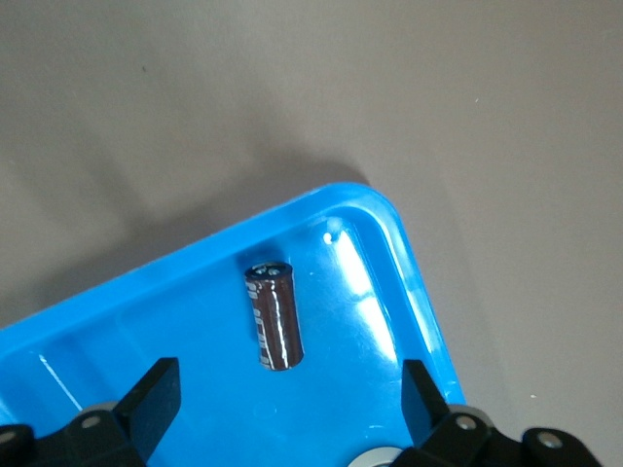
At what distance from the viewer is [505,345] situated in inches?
11.17

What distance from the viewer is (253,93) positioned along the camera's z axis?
214mm

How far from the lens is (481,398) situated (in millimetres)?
294

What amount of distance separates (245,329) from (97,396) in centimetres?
10.8

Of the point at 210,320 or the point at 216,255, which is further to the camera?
the point at 210,320

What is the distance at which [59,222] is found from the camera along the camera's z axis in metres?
0.219

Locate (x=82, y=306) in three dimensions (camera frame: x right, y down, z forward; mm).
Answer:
(-125, 37, 201)

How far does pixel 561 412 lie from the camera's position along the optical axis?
0.309 m

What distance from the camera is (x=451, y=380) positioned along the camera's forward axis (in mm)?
245

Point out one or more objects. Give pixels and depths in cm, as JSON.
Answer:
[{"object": "dark brown capacitor", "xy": [273, 316], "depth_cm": 22.1}]

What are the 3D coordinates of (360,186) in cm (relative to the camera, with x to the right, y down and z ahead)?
(2.5, -2.7, 20.3)

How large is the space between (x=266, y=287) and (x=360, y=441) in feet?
0.527

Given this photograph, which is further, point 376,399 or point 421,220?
point 376,399

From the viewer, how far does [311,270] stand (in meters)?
0.245

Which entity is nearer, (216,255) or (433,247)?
(216,255)

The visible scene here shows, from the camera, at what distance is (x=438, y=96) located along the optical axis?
228mm

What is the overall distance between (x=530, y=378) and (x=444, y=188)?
17.6 cm

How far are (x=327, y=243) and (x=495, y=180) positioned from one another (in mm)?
119
